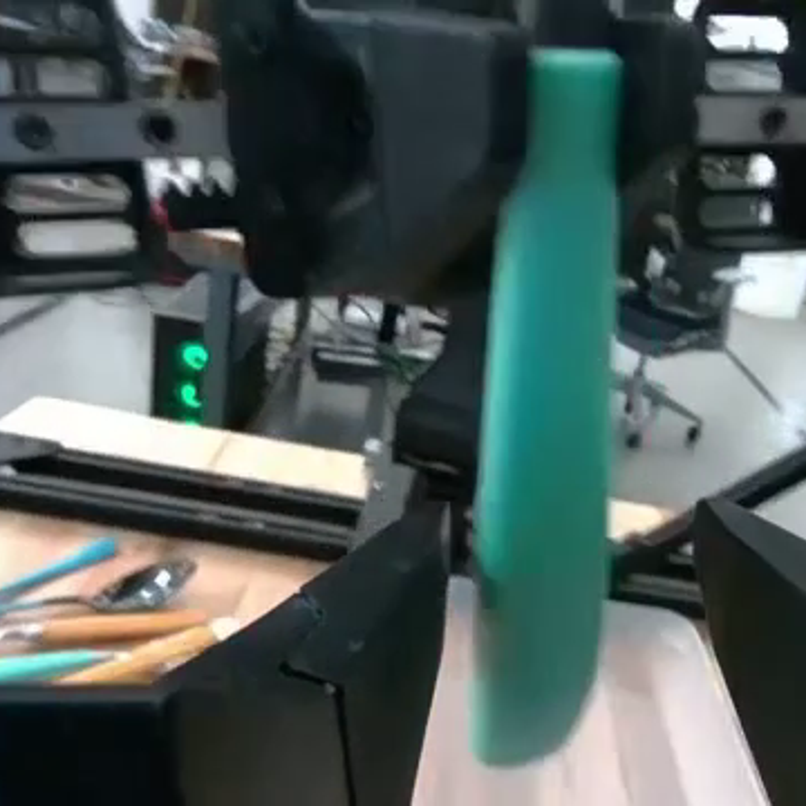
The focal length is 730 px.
Prompt: If I'm looking through this camera, how far away is the teal handle? Use centimetres. Leave out the unit.
Response: 8.8

Prompt: What horizontal-and-vertical displacement aligns the gripper with the teal handle? Use centimetres.
Response: left by 0.7 and up by 2.6

